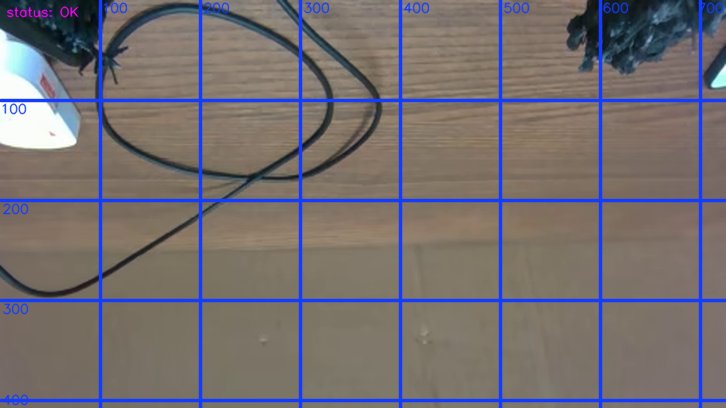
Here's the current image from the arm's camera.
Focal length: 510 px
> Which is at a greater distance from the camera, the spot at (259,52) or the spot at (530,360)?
The spot at (530,360).
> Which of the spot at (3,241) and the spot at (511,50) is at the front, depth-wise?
The spot at (511,50).
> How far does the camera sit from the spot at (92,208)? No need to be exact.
Approximately 50 centimetres.
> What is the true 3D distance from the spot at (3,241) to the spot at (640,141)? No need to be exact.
Approximately 68 centimetres.
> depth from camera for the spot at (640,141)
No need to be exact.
Approximately 48 centimetres.
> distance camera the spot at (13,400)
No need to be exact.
Approximately 51 centimetres.
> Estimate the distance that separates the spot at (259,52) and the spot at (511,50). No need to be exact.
Approximately 17 centimetres.
